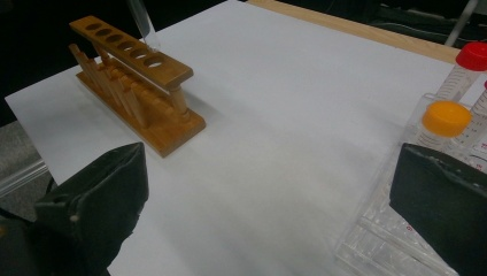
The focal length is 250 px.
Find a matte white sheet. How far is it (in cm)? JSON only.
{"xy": [303, 92], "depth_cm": 35.4}
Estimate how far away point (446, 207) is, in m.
0.066
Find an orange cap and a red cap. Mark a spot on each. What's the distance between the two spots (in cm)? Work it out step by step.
Orange cap: pixel (447, 117), depth: about 14.0 cm
Red cap: pixel (472, 54), depth: about 17.1 cm
Difference across the image: about 6.3 cm
Depth difference = 17.1 - 14.0 = 3.1 cm
Straight-line distance = sqrt(difference across the image^2 + depth difference^2) = sqrt(6.3^2 + 3.1^2) = 7.0 cm
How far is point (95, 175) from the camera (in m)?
0.063
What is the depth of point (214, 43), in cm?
47.0
